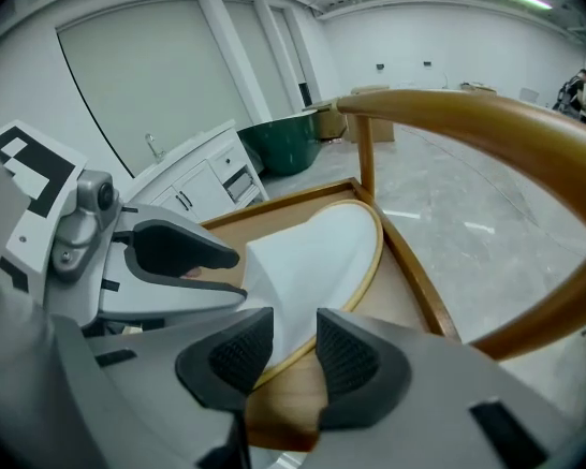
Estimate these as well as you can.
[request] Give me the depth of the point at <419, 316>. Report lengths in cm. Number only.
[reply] 10.0
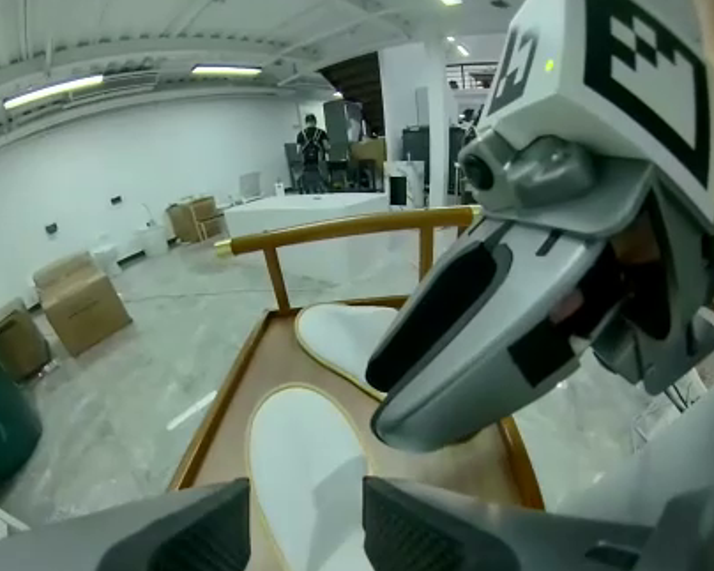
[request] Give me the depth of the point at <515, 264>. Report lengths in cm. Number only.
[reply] 9.3
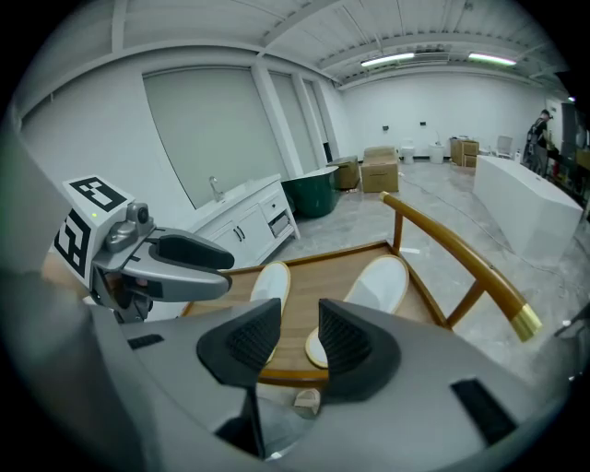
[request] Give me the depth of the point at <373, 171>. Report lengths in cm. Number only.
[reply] 192.0
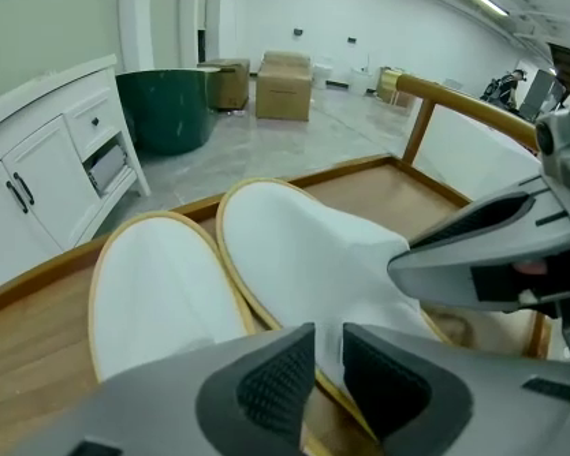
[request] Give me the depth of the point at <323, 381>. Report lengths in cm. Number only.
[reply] 11.4
